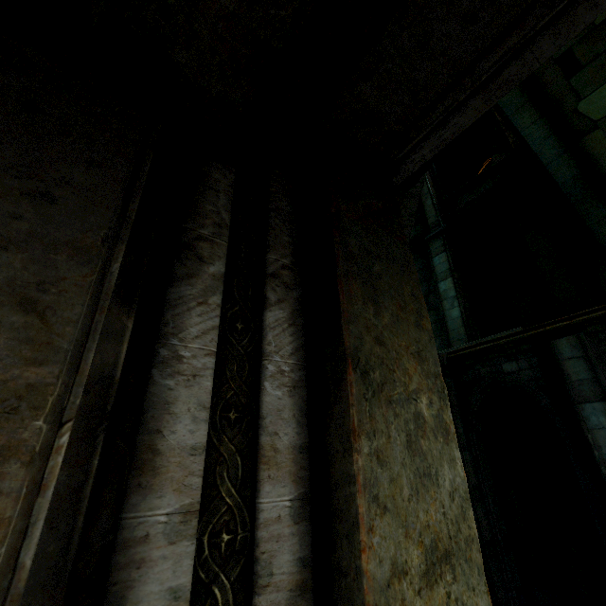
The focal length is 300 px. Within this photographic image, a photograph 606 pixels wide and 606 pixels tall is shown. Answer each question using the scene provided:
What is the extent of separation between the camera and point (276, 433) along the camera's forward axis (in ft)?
3.58

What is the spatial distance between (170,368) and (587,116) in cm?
1079

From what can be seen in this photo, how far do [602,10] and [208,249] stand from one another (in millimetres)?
2082

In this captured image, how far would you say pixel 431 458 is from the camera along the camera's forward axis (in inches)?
45.8

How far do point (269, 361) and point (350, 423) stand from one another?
0.38m

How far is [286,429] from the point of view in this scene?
3.67ft

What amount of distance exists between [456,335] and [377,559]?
10094 mm

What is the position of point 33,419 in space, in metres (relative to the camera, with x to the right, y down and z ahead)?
(-0.58, 0.25, 0.65)

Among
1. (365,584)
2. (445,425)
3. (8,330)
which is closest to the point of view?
(8,330)

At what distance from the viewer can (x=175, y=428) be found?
92 cm

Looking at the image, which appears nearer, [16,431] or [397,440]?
[16,431]

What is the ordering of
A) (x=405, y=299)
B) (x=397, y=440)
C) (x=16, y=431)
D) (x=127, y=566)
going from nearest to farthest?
(x=16, y=431)
(x=127, y=566)
(x=397, y=440)
(x=405, y=299)

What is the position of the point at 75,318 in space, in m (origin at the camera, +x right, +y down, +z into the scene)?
(-0.58, 0.04, 0.77)

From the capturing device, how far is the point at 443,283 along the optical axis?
10.8 metres

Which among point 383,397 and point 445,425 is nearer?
point 383,397

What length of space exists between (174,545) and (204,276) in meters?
0.83

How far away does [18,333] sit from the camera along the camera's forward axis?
694mm

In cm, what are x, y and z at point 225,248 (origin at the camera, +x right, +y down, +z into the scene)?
(-33, -23, 129)

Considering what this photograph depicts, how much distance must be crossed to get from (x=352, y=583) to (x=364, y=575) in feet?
0.19

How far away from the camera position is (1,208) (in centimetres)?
77

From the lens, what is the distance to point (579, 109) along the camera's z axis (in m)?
7.30

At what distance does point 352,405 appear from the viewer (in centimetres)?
105
